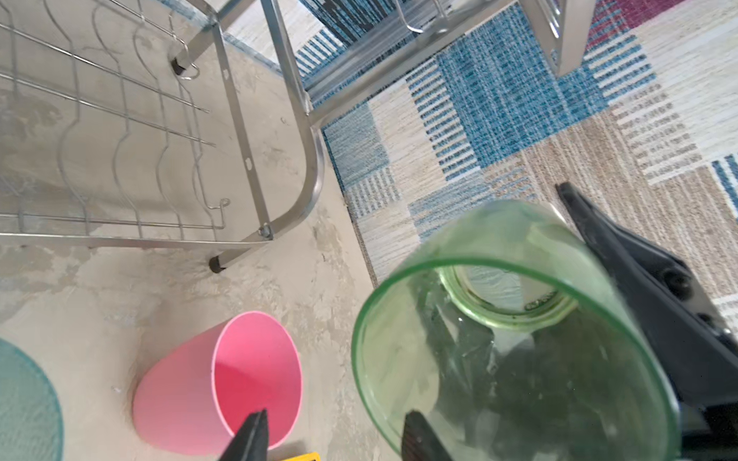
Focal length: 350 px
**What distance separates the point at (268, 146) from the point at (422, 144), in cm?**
29.9 centimeters

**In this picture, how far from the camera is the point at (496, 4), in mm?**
262 millimeters

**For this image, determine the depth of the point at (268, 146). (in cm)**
51.1 centimeters

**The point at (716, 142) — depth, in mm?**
513 millimeters

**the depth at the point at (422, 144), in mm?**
675 millimeters

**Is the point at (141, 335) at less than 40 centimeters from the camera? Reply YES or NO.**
YES

